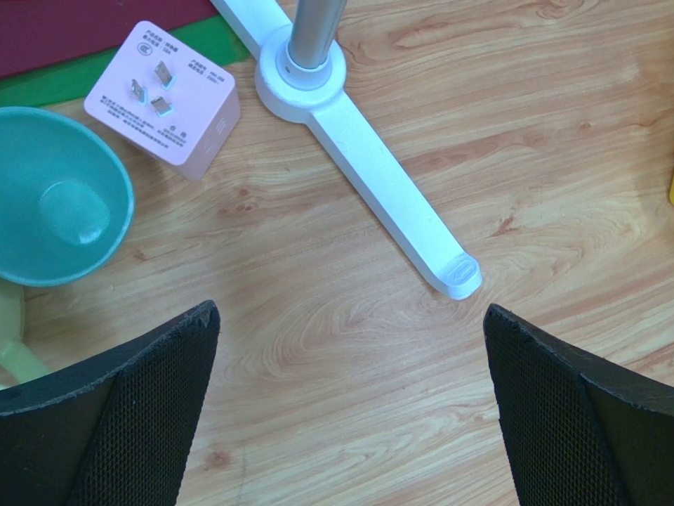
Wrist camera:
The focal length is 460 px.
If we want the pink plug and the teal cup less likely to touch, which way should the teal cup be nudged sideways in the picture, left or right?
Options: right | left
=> left
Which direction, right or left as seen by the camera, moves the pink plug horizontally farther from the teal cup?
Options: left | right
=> right
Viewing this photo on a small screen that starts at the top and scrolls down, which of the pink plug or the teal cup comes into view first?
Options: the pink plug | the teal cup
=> the pink plug
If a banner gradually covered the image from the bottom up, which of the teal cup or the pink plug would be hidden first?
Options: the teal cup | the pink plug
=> the teal cup
